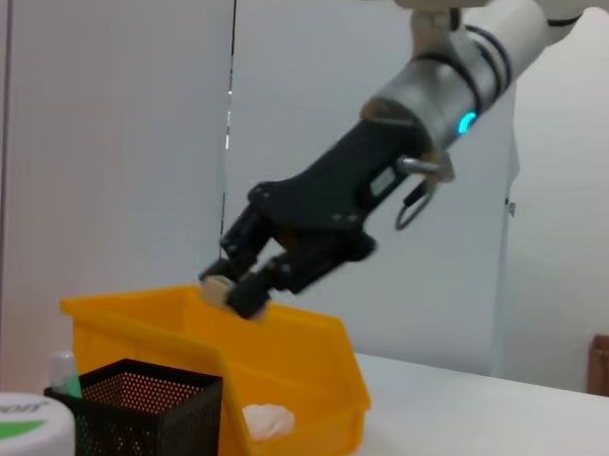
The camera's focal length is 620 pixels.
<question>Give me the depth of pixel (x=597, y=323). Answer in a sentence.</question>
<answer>Pixel (x=597, y=323) appears at a camera distance of 226.4 centimetres.</answer>
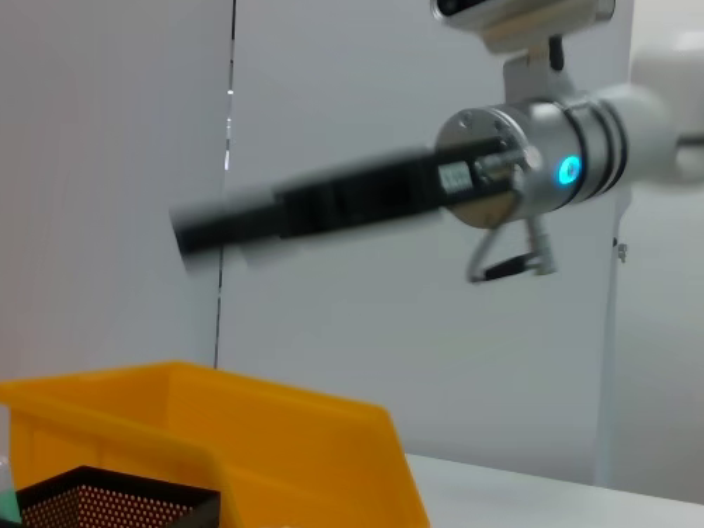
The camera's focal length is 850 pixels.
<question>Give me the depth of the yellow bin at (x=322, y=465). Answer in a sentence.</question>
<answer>The yellow bin at (x=322, y=465) appears at a camera distance of 51.9 centimetres.</answer>
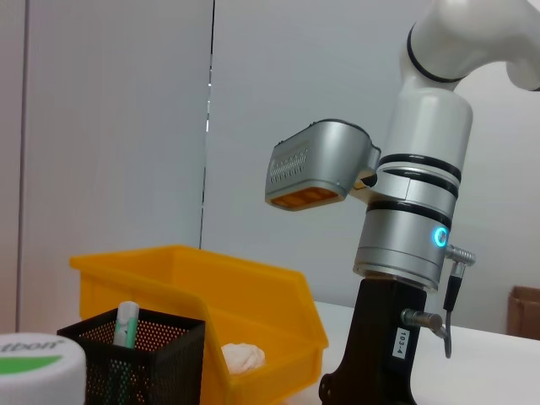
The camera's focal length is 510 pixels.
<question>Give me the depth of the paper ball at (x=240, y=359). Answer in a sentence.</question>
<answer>The paper ball at (x=240, y=359) appears at a camera distance of 48.7 centimetres.</answer>
